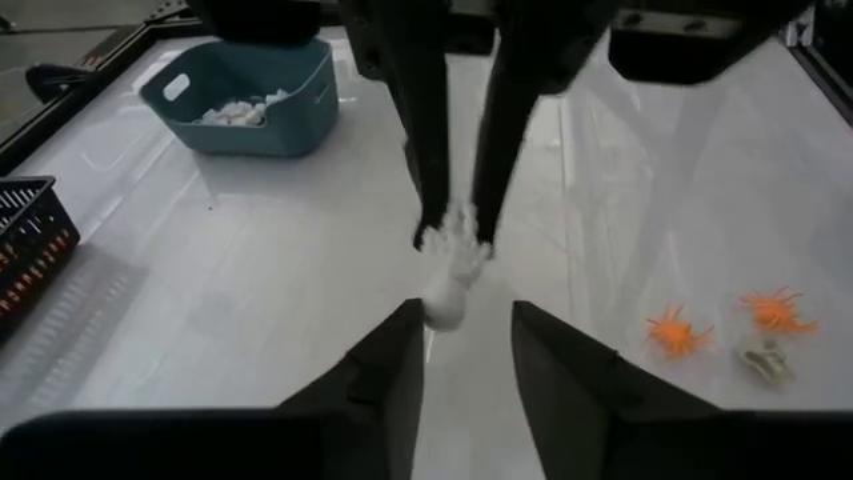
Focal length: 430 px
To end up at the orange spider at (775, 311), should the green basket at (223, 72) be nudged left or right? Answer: right
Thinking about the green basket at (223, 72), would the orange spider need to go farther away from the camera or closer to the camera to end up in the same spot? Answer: farther
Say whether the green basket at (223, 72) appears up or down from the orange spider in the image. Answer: up
